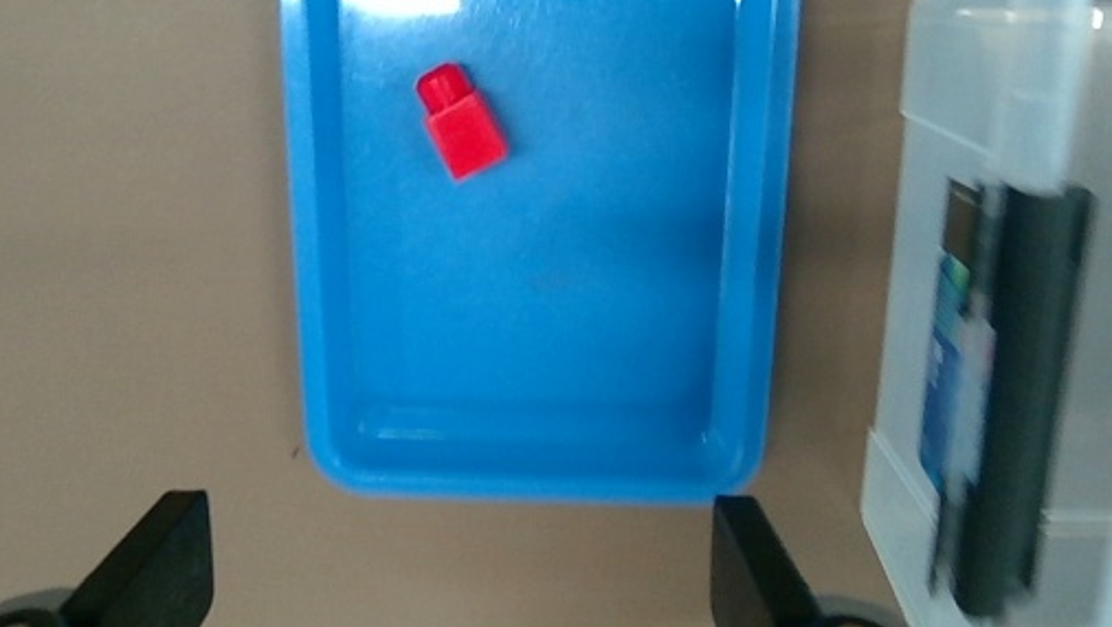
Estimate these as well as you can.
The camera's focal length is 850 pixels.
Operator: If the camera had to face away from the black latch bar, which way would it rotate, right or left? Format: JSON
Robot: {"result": "left"}
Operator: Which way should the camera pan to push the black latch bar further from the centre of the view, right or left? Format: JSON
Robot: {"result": "left"}
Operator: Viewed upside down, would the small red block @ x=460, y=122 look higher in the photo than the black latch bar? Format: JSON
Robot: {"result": "no"}
